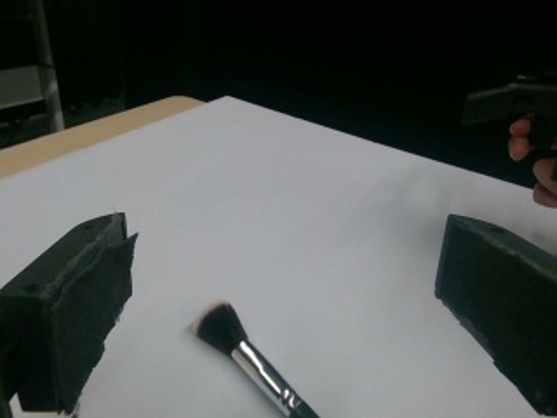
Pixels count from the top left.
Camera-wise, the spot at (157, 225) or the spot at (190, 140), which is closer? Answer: The spot at (157, 225).
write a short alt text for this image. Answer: a dark-bristled brush on a white surface between two black gripper jaws.
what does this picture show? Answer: it shows a gripper's view of a brush lying on a white tabletop, with someone's hand holding something dark off to the right.
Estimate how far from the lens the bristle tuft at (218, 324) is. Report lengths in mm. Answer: Approximately 228 mm.
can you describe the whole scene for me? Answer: a makeup-style brush with dark bristles and a silver and dark handle lies on a white surface, with two dark gripper jaws at the left and right edges. on the right, part of a hand is holding a dark object. the background is mostly black, with a strip of light wood and a pale upright frame on the left.
